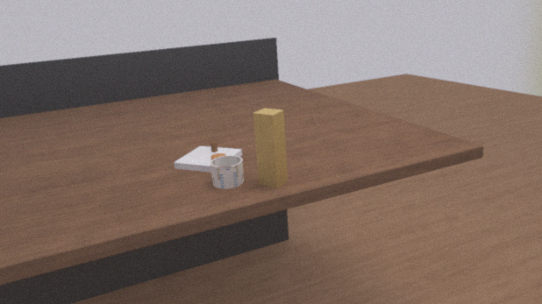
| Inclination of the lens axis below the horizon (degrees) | 20 |
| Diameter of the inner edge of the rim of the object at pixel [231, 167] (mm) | 60 |
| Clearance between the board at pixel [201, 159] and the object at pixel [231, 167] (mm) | 23 |
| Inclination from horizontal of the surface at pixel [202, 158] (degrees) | 0 |
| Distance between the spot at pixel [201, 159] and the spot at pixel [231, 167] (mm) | 154 |
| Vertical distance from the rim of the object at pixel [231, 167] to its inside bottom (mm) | 43 |
